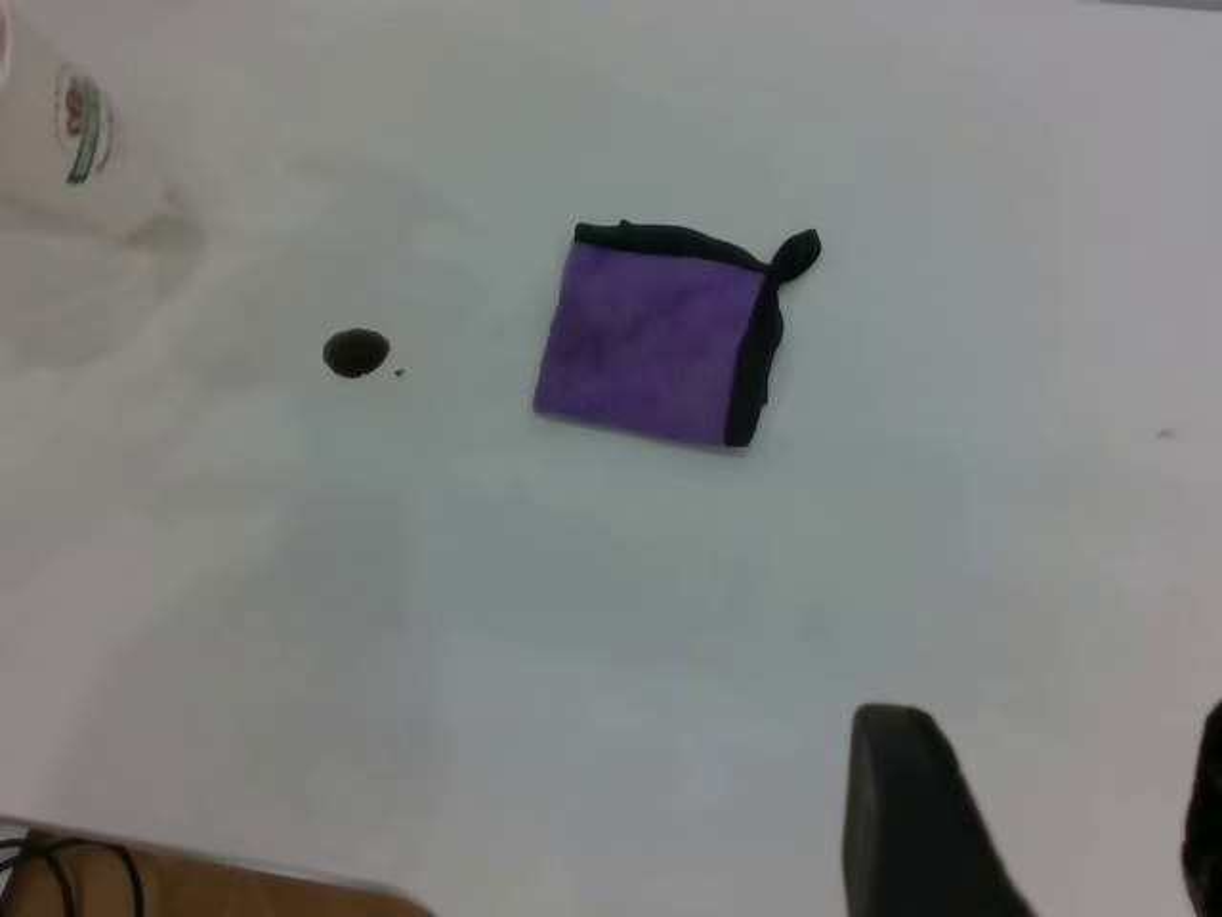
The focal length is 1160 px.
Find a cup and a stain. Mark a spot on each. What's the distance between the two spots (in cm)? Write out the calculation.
Cup: pixel (73, 161), depth ≈ 53.9 cm
Stain: pixel (354, 352), depth ≈ 59.8 cm
Difference across the image ≈ 14.1 cm
Depth difference = 59.8 − 53.9 = 5.9 cm
Straight-line distance = √(difference across the image² + depth difference²) = √(14.1² + 5.9²) = 15.3 cm
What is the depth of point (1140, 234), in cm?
61.4
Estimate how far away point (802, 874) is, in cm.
45.2
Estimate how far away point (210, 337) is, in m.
0.608
